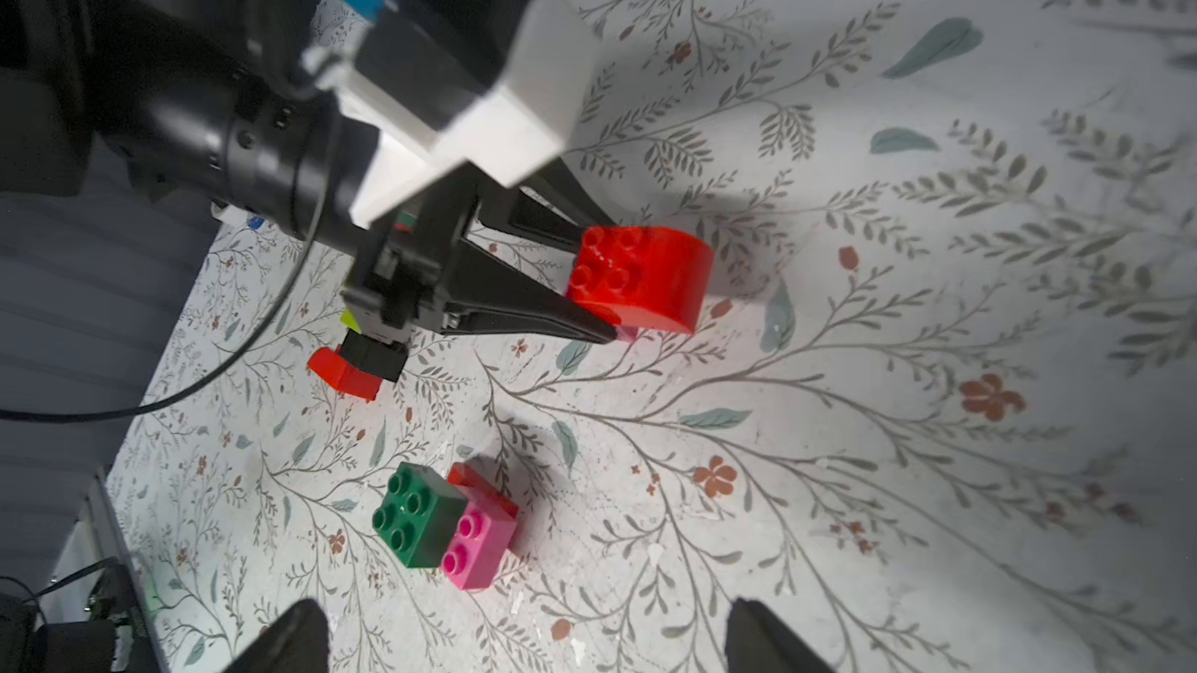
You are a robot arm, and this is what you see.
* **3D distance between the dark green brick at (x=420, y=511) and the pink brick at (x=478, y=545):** 1 in.
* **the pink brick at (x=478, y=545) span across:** 1 in.
